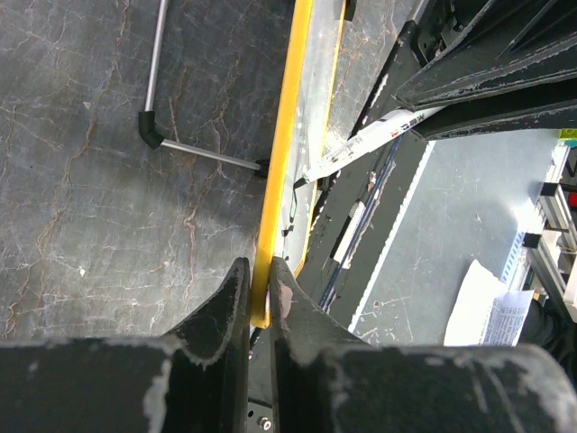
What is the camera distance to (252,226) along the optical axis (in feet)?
1.09

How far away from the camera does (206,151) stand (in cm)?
29.3

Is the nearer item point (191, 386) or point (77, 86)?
point (191, 386)

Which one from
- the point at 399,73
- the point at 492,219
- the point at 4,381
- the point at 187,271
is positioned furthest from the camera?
the point at 492,219

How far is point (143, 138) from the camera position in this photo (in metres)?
0.26

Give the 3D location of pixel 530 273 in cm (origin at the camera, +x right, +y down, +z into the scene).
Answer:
(48.0, 11.4, 80.1)

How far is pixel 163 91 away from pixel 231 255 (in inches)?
5.41

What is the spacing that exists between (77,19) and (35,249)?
14.1cm

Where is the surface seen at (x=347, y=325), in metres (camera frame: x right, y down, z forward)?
(0.064, 0.119, 0.430)

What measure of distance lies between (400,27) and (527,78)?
34.7 cm

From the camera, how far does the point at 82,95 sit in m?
0.23

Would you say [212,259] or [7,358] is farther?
[212,259]

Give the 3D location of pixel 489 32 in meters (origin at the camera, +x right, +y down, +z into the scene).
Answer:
(0.075, -0.069, 0.149)

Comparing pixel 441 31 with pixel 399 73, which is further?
pixel 441 31

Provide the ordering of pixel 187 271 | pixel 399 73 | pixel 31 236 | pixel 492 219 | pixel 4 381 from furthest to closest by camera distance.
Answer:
pixel 492 219 > pixel 399 73 > pixel 187 271 > pixel 31 236 > pixel 4 381

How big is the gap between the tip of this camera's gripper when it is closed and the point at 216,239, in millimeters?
168

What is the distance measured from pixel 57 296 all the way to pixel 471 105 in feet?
0.82

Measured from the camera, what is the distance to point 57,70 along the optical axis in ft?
0.73

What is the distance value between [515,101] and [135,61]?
0.22 metres

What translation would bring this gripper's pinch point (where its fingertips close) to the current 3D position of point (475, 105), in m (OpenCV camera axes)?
(0.081, -0.061, 0.002)

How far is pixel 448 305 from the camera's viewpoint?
0.58 m

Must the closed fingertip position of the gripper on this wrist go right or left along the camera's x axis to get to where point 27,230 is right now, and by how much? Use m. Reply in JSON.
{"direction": "left", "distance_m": 0.144}

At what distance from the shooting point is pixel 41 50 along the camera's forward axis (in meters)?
0.21

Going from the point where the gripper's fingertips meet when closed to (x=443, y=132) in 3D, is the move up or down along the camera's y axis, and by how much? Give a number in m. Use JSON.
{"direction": "up", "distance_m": 0.052}

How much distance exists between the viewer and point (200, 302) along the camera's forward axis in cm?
30.7

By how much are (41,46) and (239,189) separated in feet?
0.54

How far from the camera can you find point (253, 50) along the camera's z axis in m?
0.31
